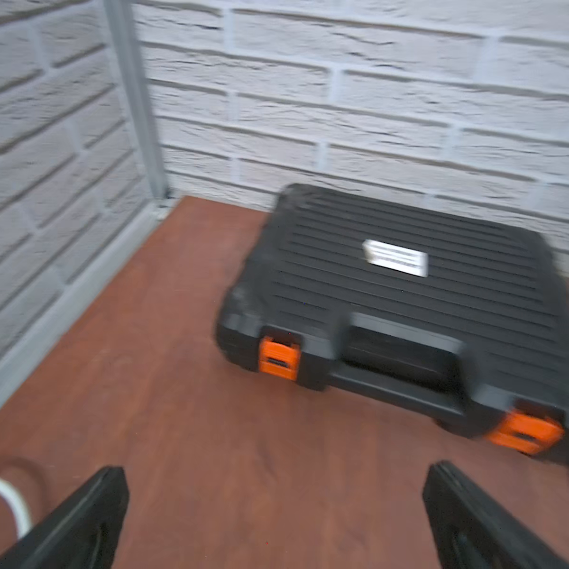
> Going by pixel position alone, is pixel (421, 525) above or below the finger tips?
Below
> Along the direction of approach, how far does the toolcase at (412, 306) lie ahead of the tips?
8.7 inches
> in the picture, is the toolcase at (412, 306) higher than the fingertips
Yes
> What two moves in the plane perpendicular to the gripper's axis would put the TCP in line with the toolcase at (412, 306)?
Right by 5.3 inches, down by 2.9 inches
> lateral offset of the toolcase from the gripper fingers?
Right by 5.3 inches
